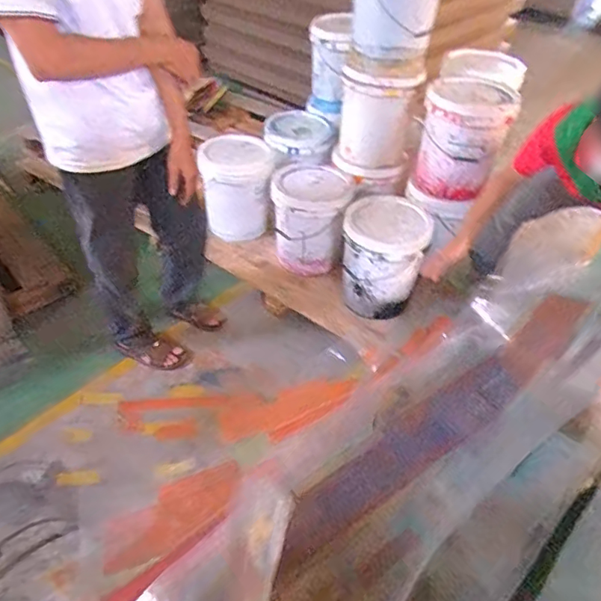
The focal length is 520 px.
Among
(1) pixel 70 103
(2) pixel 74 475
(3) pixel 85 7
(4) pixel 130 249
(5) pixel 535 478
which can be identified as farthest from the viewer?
(4) pixel 130 249

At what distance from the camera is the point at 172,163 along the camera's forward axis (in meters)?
1.298

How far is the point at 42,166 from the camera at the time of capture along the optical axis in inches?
93.75

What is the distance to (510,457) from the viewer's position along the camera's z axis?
3.979 feet

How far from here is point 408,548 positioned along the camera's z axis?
3.837 ft

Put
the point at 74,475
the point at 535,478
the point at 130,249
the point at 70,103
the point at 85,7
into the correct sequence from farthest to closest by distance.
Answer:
the point at 130,249
the point at 74,475
the point at 535,478
the point at 70,103
the point at 85,7

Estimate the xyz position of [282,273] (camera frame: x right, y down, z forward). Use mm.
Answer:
(-75, -112, 2108)

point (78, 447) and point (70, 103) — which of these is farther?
point (78, 447)

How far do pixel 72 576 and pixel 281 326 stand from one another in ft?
3.501

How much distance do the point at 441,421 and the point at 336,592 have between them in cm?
52.3

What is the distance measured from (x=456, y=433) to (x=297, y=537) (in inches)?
19.70

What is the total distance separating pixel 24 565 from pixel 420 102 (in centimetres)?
188.4

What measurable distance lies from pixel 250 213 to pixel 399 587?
1487mm

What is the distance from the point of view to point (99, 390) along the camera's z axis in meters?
1.738

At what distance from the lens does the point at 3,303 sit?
5.747ft

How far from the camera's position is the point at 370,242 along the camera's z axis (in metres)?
1.699

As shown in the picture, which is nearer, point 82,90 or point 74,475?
point 82,90

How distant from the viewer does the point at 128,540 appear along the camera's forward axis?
1.341 metres

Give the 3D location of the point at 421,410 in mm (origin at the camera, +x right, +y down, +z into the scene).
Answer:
(346, 314, 1470)

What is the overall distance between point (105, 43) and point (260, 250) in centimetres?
113.7

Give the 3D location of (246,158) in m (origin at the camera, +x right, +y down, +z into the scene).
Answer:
(-0.213, -0.556, 2.026)

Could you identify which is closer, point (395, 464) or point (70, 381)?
point (395, 464)

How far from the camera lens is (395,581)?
1.136 meters
